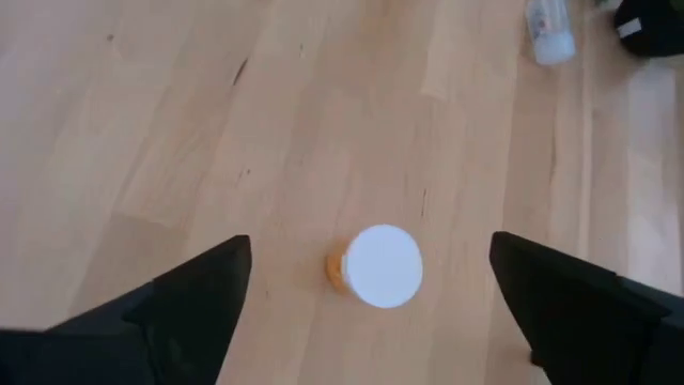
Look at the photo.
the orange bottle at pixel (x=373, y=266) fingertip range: 8.3 centimeters
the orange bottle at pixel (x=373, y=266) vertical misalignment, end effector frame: down 5.0 centimeters
